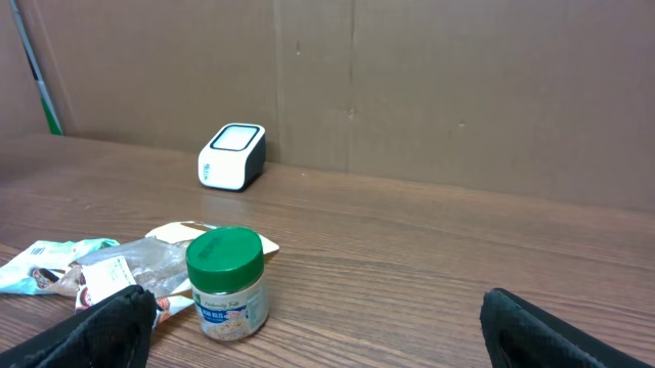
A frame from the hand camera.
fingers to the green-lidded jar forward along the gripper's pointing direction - 0.145 m
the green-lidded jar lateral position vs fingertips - left: 0.081 m
